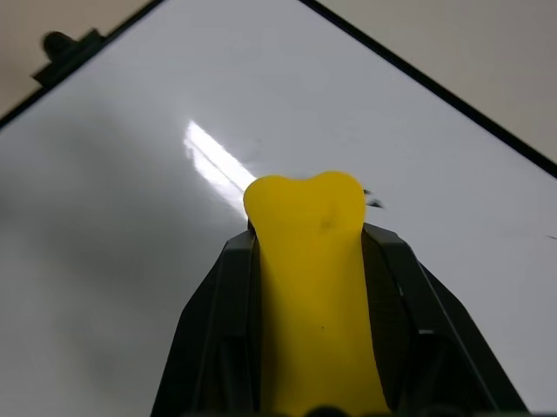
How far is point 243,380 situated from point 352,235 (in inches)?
1.82

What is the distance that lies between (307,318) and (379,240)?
26 millimetres

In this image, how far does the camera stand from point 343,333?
8.4 centimetres

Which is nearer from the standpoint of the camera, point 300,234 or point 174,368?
point 174,368

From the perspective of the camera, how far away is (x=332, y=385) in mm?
82

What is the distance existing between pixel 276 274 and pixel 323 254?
1.3 centimetres

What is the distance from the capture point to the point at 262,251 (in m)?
0.091

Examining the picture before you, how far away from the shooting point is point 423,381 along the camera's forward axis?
65 mm

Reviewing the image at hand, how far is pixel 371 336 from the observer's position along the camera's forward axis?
0.086 meters

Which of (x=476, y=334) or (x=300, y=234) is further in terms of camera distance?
(x=300, y=234)

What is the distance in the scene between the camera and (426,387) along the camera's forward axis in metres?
0.065

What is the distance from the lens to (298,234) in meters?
0.093

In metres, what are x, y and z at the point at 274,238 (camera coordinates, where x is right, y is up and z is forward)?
(0.000, -0.008, 0.092)

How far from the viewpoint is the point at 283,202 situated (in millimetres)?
96

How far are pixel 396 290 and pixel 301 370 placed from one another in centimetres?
3.1

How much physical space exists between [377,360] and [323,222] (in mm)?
37

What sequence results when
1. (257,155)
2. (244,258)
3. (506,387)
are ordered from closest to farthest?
(506,387) < (244,258) < (257,155)

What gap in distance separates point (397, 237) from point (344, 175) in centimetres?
2.4

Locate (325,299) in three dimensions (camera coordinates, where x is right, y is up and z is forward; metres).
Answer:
(0.013, -0.023, 0.086)

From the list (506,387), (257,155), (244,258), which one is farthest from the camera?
(257,155)

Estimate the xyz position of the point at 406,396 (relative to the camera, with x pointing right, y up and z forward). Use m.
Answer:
(0.026, -0.037, 0.067)

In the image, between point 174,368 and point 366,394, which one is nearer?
point 174,368

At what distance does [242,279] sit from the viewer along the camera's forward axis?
72 millimetres
